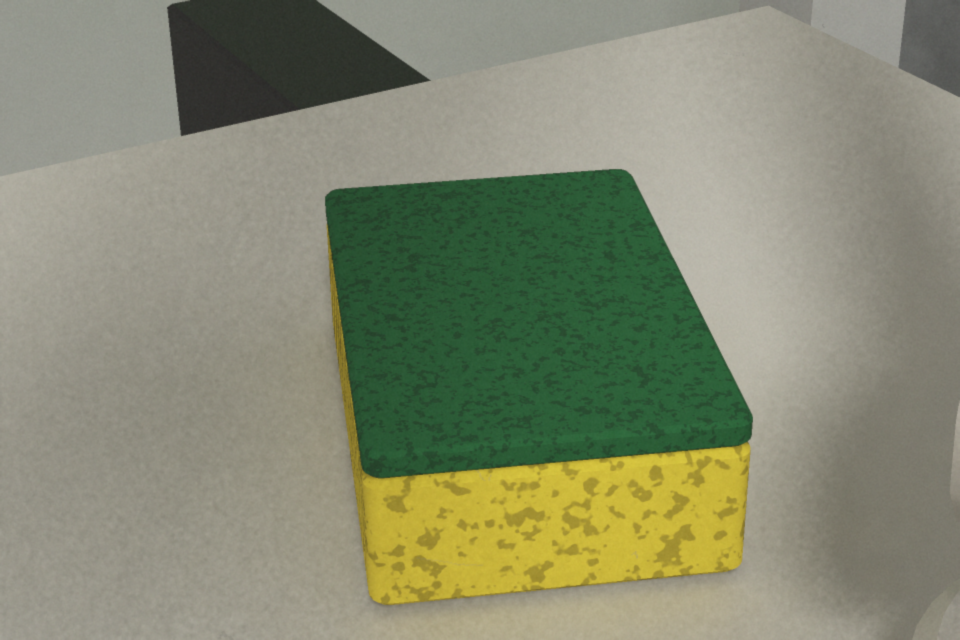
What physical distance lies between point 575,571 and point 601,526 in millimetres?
11

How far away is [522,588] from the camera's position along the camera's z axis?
1.117ft

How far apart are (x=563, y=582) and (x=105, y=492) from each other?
10.3 cm

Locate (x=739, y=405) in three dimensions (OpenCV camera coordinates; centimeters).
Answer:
(4.9, 1.6, 33.3)

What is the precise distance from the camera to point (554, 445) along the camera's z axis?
1.066 feet

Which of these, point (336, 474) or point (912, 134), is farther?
point (912, 134)

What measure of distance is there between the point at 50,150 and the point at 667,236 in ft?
6.355

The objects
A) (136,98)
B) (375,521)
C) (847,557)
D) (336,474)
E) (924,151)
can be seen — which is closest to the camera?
(375,521)

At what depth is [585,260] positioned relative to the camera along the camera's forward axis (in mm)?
385

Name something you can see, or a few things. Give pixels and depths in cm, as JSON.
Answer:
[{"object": "sponge", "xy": [529, 390], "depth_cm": 33.9}]

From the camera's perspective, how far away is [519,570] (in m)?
0.338

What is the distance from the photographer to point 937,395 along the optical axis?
40.3 cm

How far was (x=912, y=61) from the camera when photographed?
6.446 ft

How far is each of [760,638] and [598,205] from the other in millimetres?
119

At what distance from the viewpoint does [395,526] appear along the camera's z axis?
1.079ft

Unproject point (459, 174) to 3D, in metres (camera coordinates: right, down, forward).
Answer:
(-0.006, -0.042, 0.510)

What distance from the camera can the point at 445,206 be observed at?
40.9 cm

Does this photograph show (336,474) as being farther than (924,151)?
No
